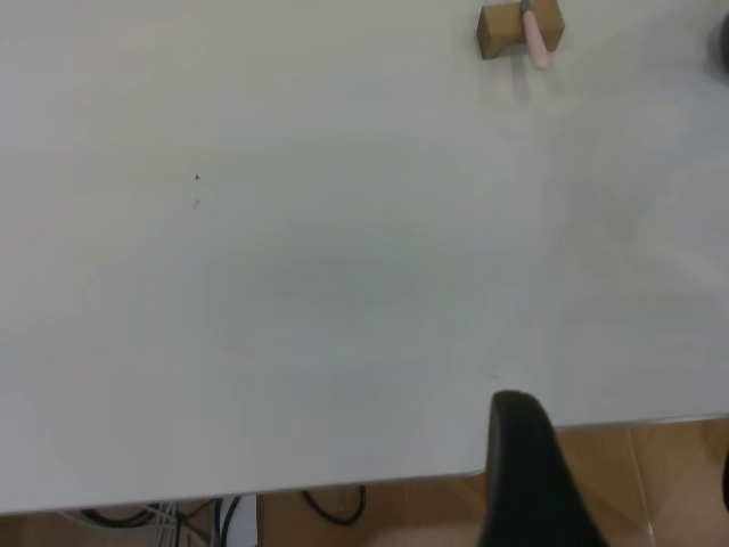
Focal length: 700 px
Along the viewing direction, how far away is the spot at pixel (500,56)?
a: 570 millimetres
b: 259 millimetres
c: 1253 millimetres
a
Pick the nearer of the spot at pixel (538,136) and the spot at pixel (216,468).
a: the spot at pixel (538,136)
b: the spot at pixel (216,468)
b
For the spot at pixel (182,531) and the spot at pixel (537,287), whose distance to the camera is larger?
a: the spot at pixel (537,287)
b: the spot at pixel (182,531)
b
is the camera less than 900 millimetres away from the spot at pixel (292,248)
a: No
b: Yes
b
What's the z-distance of the spot at pixel (512,253) from the camera?
a: 1059 millimetres
b: 504 millimetres
b
need distance the spot at pixel (182,531) to the spot at pixel (538,136)
a: 537 millimetres
b: 1008 millimetres
b
